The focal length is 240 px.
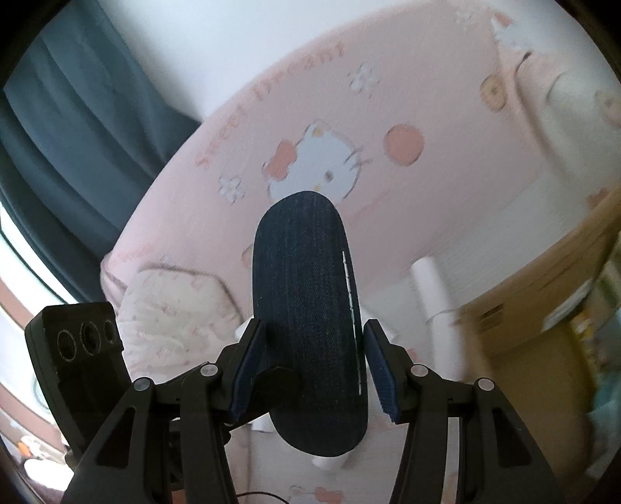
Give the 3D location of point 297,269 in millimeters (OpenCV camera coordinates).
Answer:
(-7, 5, 123)

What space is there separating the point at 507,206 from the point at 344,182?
1.041ft

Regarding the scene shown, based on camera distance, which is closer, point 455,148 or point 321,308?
point 321,308

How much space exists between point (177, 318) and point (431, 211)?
2.033 ft

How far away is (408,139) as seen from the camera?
325mm

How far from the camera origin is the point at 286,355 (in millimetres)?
115

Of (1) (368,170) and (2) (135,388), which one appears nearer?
(2) (135,388)

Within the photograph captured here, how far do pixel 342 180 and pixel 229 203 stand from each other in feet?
0.690

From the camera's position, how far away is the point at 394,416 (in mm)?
65

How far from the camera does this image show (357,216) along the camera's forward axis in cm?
40.3

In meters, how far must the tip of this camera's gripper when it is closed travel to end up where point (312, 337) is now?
0.017

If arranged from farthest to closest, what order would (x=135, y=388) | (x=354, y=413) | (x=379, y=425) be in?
(x=379, y=425)
(x=354, y=413)
(x=135, y=388)

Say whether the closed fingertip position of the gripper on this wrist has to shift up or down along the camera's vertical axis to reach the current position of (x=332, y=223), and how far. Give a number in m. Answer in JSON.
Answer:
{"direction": "up", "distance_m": 0.055}

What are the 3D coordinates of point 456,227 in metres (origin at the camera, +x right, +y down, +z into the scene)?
(0.264, -0.059, 0.373)

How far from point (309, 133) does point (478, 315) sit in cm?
34.4

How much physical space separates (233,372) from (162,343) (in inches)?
21.34

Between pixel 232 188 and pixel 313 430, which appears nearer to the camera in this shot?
pixel 313 430

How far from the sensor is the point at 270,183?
15.52 inches

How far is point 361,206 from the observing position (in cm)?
39.7

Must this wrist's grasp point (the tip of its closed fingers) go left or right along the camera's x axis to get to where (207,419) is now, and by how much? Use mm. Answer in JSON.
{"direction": "left", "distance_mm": 32}

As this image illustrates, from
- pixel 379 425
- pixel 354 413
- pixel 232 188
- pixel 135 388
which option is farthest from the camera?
pixel 232 188

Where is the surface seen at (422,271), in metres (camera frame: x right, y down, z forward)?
(0.180, 0.019, 0.354)

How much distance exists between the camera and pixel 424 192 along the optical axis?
1.198 feet

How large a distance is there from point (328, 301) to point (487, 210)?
0.409m

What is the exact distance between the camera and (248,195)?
0.408m

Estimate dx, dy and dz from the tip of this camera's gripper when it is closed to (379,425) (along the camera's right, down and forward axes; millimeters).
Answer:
(103, 217, 160)

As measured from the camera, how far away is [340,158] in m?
0.364
